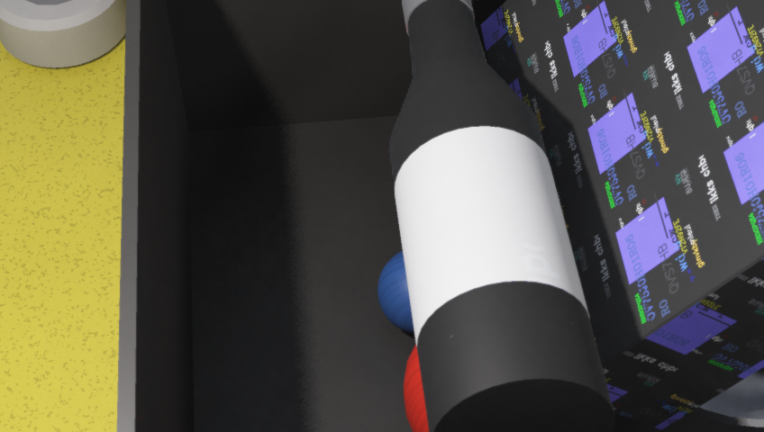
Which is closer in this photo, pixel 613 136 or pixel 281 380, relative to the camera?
pixel 613 136

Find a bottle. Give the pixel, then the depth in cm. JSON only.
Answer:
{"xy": [486, 246], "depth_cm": 45.6}

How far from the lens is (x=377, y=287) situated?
638 millimetres

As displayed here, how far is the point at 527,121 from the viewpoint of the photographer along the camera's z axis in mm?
511

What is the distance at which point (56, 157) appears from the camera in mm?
694

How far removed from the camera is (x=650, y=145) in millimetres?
512

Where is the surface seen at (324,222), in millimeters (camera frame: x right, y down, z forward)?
(-28, 3, 662)

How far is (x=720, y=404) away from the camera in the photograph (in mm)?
542

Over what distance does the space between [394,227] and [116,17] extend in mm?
198

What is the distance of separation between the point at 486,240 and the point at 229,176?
0.251 metres

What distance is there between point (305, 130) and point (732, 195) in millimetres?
282

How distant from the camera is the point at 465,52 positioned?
546 millimetres

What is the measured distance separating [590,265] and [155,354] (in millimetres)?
167

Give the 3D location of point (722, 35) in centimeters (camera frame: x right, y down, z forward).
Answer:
(12.5, -6.7, 50.1)

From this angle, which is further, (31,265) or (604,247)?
(31,265)

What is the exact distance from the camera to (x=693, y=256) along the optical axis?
47.6 centimetres

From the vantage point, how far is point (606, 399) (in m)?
0.430
